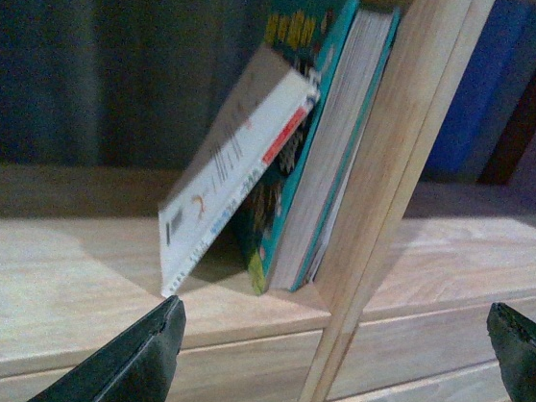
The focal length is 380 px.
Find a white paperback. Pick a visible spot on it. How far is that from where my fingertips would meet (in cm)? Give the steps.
Where the fingertips would meet: pixel (334, 313), depth ≈ 10.2 cm
White paperback: pixel (270, 100), depth ≈ 29.4 cm
Forward = object depth - fingertip depth = 29.4 - 10.2 = 19.2 cm
Right of the fingertips ≈ -3.3 cm
Down from the fingertips ≈ -12.3 cm
Straight-line distance = √(forward² + right² + down²) = √(19.2² + (-3.3)² + (-12.3)²) = 23.0 cm
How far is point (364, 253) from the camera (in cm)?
31.9
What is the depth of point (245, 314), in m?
0.326
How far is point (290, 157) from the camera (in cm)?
30.2
